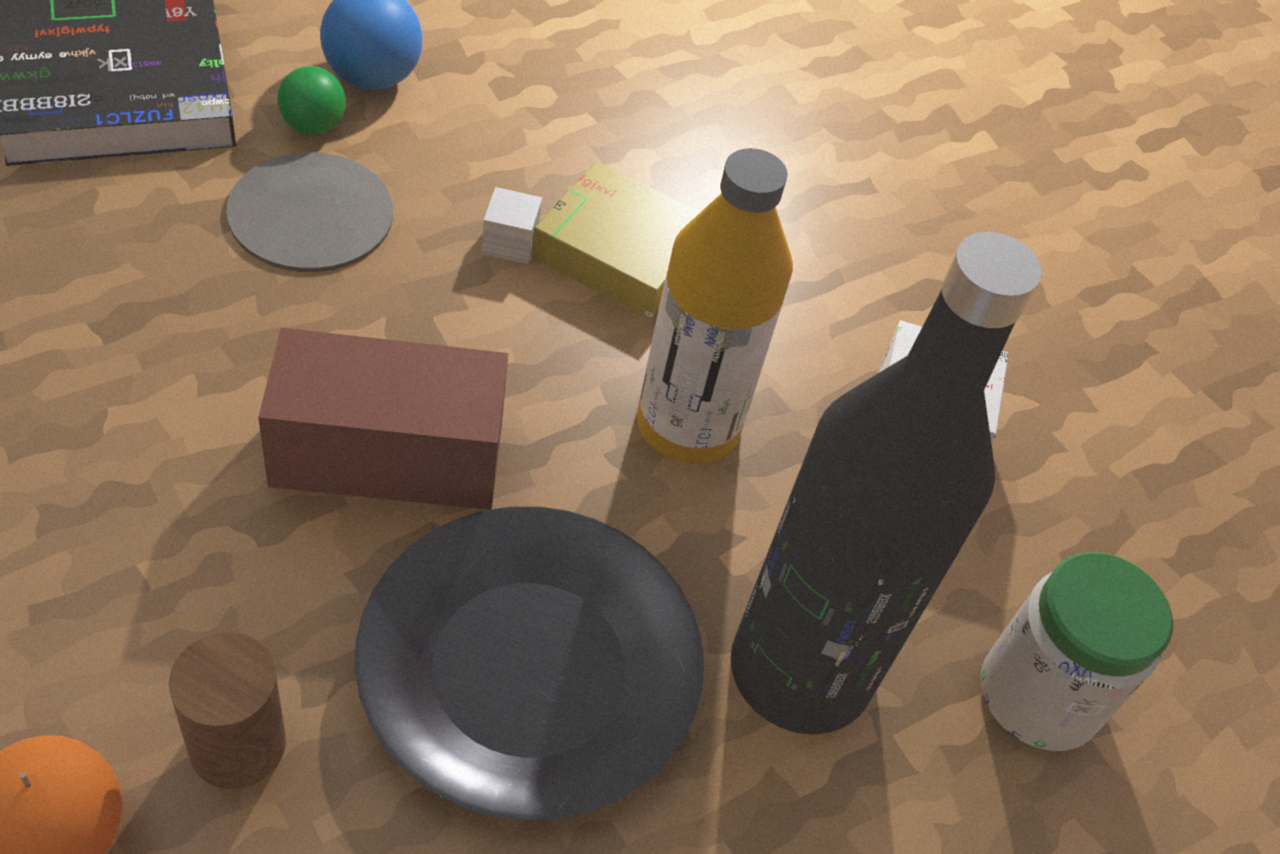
| the box seen at (x=613, y=237) distance from viewpoint (millimetres) | 851 |
| distance camera to the ball seen at (x=311, y=100) (millimetres) | 876 |
| the spot at pixel (x=971, y=331) to the bottle seen at (x=882, y=504) straight line (millimetres) | 88 |
| foreground pick, the block seen at (x=383, y=418) vs the bottle seen at (x=882, y=504) | bottle |
| the spot at pixel (x=521, y=760) depth estimate (millimetres) | 665 |
| the spot at pixel (x=737, y=373) distance from viewpoint (millimetres) | 730 |
| camera-nearest of the spot at pixel (x=743, y=592) and the spot at pixel (x=971, y=331) | spot at pixel (x=971, y=331) |
